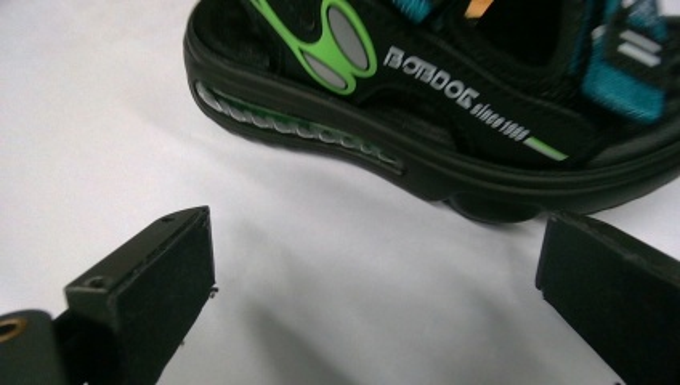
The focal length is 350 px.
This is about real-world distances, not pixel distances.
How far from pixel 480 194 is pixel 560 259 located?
3.5 cm

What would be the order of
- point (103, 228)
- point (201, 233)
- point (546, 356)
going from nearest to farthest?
point (201, 233)
point (546, 356)
point (103, 228)

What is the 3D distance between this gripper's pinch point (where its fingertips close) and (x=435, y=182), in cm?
2.5

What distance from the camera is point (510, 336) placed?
0.105 meters

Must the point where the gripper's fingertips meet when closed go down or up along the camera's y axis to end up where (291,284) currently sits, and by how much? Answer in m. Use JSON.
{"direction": "down", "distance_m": 0.024}

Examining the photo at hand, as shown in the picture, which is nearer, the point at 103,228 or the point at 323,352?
the point at 323,352

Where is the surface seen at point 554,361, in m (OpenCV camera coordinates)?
(0.062, 0.049, 0.101)

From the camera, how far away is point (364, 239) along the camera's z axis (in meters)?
0.121

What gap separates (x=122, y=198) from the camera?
0.434ft

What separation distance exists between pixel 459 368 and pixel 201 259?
0.257ft

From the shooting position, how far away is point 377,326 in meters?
0.107

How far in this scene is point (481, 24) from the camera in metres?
0.083

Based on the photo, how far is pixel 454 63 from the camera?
0.086 meters

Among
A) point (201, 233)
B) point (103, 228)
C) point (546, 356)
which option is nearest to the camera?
point (201, 233)

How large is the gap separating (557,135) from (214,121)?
12.1 centimetres

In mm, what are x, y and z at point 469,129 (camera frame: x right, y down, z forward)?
(37, -18, 98)

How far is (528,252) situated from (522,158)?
3.7cm

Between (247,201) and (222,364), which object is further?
(247,201)

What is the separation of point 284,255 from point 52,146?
0.113m

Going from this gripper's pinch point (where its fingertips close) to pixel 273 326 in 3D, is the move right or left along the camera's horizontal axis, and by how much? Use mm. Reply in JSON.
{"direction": "left", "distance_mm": 29}

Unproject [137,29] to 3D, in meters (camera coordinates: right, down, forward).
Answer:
(-0.105, -0.085, 0.180)

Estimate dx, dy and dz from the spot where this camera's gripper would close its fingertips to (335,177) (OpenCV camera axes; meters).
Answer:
(-0.010, -0.012, 0.021)

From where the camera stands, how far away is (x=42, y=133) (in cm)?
14.9

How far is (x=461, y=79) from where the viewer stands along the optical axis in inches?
3.49

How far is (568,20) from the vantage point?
82 mm

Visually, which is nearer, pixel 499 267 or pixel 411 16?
pixel 411 16

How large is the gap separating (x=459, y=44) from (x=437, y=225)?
61 mm
